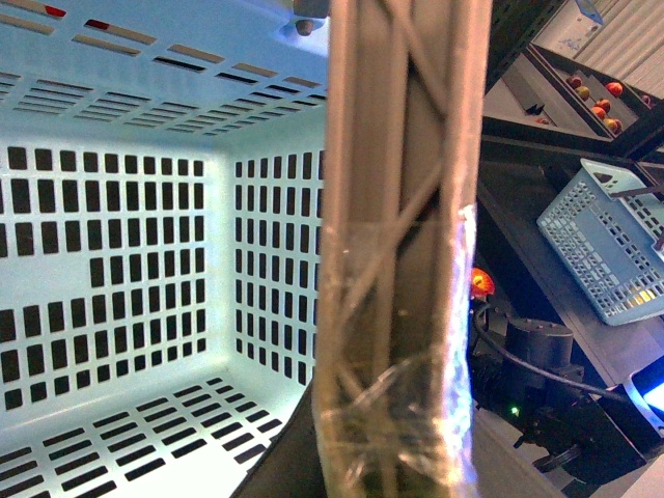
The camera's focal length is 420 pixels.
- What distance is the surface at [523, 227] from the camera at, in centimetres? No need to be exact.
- 105 centimetres.
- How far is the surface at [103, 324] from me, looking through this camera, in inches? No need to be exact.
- 12 inches.
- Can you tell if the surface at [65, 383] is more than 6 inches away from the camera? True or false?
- True.
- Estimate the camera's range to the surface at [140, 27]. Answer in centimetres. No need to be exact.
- 14 centimetres.
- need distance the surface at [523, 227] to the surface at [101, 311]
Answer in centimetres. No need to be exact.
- 100 centimetres.
